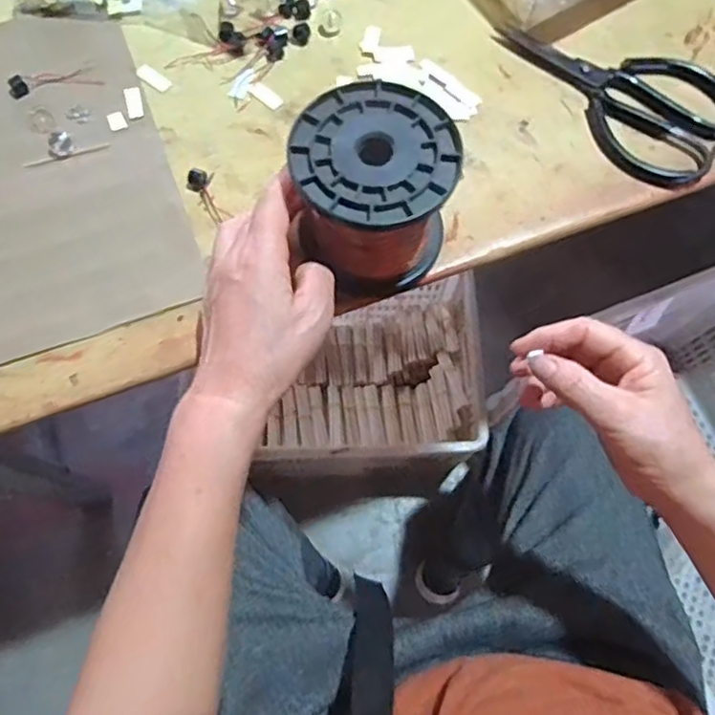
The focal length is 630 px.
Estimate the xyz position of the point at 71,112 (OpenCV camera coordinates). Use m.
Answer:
(-0.210, -0.180, 0.461)

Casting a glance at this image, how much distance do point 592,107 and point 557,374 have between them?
0.738 feet

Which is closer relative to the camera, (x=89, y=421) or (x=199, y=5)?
(x=199, y=5)

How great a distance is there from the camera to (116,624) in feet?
0.969

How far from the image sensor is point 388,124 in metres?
0.357

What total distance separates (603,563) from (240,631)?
1.056 ft

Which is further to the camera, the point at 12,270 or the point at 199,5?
the point at 199,5

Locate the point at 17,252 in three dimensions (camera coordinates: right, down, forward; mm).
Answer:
(-230, -71, 426)

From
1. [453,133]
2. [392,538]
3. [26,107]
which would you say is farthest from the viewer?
[392,538]

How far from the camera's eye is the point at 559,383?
1.223ft

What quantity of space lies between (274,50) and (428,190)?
224 mm

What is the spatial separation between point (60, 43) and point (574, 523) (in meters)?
0.596

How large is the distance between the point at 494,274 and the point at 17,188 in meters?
0.926

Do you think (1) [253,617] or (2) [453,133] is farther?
(1) [253,617]

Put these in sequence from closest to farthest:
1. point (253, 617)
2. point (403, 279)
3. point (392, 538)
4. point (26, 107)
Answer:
point (403, 279), point (26, 107), point (253, 617), point (392, 538)

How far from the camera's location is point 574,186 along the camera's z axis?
1.482 ft

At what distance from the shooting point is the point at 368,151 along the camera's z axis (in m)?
0.351

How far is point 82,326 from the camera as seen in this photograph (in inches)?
15.99

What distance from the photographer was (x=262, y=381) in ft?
1.082

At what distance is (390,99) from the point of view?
0.363 meters

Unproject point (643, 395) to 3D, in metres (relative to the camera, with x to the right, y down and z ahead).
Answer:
(0.165, 0.022, 0.363)

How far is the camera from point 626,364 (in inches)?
14.76

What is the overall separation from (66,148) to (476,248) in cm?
29.9
